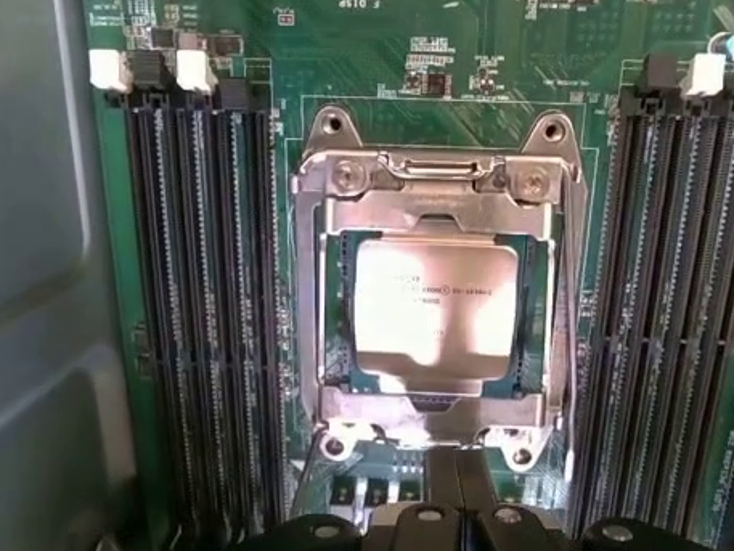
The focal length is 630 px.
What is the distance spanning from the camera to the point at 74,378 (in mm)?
172

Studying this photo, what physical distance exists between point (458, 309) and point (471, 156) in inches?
1.55

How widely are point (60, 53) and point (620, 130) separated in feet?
0.454

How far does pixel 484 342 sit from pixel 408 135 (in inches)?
2.27

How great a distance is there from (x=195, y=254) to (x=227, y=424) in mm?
53

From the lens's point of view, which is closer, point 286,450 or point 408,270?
point 408,270

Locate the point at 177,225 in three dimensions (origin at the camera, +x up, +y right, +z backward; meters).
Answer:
(0.013, -0.050, -0.171)

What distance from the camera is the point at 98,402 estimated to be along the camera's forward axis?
0.613 ft

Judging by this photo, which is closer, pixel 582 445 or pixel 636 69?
pixel 636 69

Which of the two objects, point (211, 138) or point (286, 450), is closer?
point (211, 138)

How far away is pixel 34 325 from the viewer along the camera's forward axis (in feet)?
0.498

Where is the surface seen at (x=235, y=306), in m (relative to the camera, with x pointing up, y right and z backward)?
(-0.009, -0.036, -0.178)

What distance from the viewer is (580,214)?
0.524 ft

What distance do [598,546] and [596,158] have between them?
9.7cm

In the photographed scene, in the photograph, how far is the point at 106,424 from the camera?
0.628 ft

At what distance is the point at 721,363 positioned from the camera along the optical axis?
167 millimetres

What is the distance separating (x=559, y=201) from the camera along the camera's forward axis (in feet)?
0.517

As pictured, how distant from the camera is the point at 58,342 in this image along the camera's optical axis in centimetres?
16.2

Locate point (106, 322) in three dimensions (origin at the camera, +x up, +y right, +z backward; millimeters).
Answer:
(-13, -74, -183)

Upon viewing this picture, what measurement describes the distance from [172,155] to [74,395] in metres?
0.070

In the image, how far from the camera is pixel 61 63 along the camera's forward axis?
15.9 centimetres
